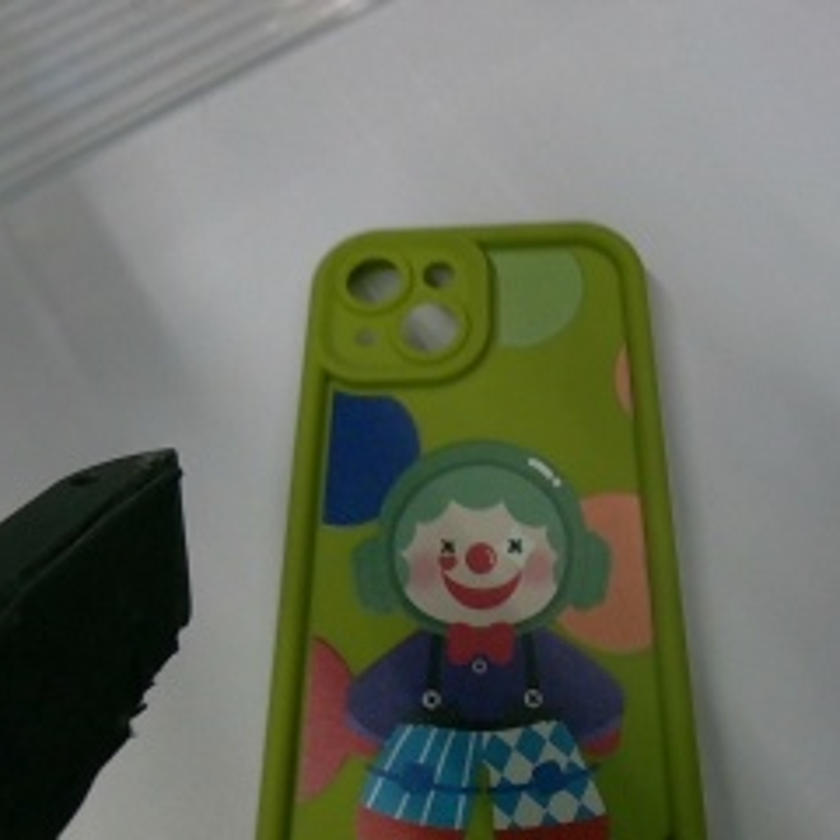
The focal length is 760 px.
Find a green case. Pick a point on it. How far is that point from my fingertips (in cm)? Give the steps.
Where the fingertips would meet: pixel (535, 478), depth ≈ 11.2 cm
Green case: pixel (484, 694), depth ≈ 13.5 cm
Forward = object depth - fingertip depth = 13.5 - 11.2 = 2.3 cm
Right of the fingertips ≈ -0.7 cm
Down from the fingertips ≈ 4.0 cm
Total distance = sqrt(forward^2 + right^2 + down^2) = sqrt(2.3^2 + (-0.7)^2 + 4.0^2) = 4.7 cm
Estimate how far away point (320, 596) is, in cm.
14.5
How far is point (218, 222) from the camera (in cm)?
19.7
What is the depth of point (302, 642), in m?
0.142
